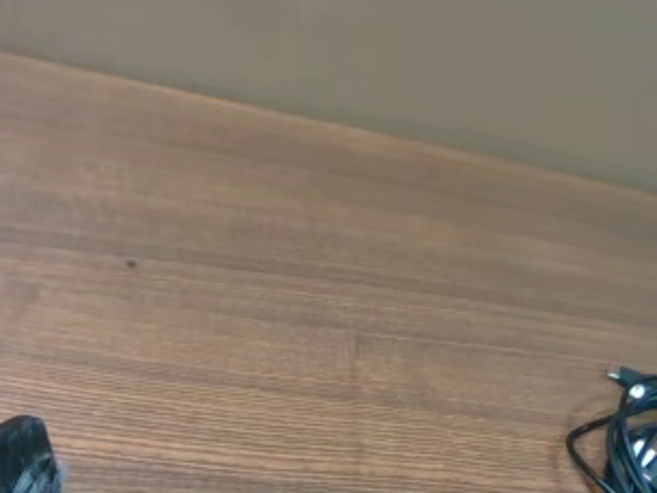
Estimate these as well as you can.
The camera is separated from the spot at (7, 35) by 592 mm.
The distance separating the spot at (96, 448) and the spot at (215, 245) is roughly 160 mm.
Straight-line distance, the spot at (7, 35) to the spot at (476, 126): 409 mm.
From the spot at (295, 271) to the spot at (636, 152) it is 414 mm.
The depth of the spot at (215, 245) is 433 mm.
